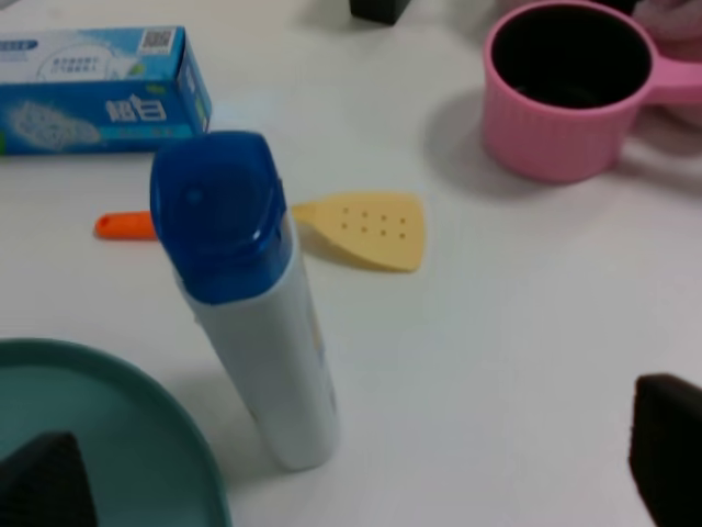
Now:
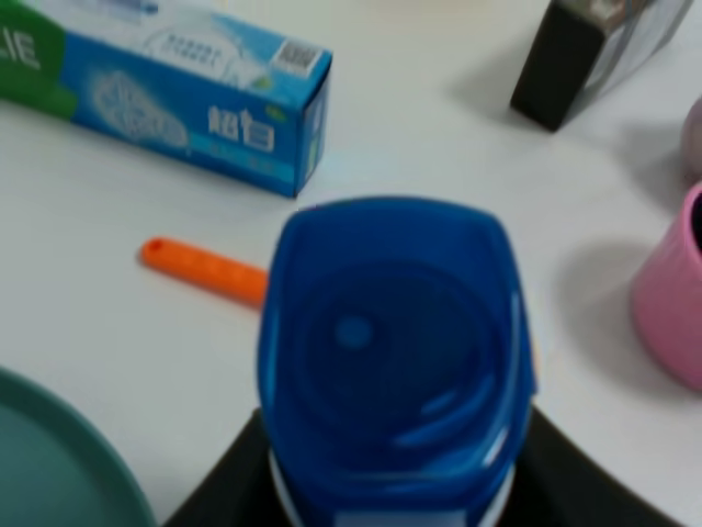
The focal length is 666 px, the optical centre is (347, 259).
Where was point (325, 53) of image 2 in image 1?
[178, 29]
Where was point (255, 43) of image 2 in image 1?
[121, 41]
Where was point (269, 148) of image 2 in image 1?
[163, 117]
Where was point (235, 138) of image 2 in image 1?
[134, 119]
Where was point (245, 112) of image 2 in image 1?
[132, 96]
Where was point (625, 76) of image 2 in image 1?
out of view
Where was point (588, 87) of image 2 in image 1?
out of view
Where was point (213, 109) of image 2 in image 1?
[108, 103]
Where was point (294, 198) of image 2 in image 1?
hidden
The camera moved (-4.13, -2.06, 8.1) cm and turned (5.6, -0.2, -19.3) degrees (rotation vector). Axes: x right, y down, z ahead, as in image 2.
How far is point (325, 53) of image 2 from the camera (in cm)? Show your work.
In image 1: (178, 29)
Lens distortion: small
Corrected for the turn = (178, 29) rotated by (-5.6, 0.2, 19.3) degrees = (258, 58)
Disparity in x = 258 − 325 = -67 px
Pixels from centre = 258 − 347 = -89 px
Depth = (focal length × move right − pixels from centre × move ahead) / disparity = (666 × (-4.13) − (-89) × 8.1) / (-67) = (-2750.58 − (-720.9)) / (-67) = -2029.68 / (-67) = 30.3 cm
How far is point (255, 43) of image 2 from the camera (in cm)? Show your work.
In image 1: (121, 41)
Lens distortion: small
Corrected for the turn = (121, 41) rotated by (-5.6, 0.2, 19.3) degrees = (202, 51)
Disparity in x = 202 − 255 = -53 px
Pixels from centre = 202 − 347 = -145 px
Depth = (focal length × move right − pixels from centre × move ahead) / disparity = (666 × (-4.13) − (-145) × 8.1) / (-53) = (-2750.58 − (-1174.5)) / (-53) = -1576.08 / (-53) = 29.7 cm
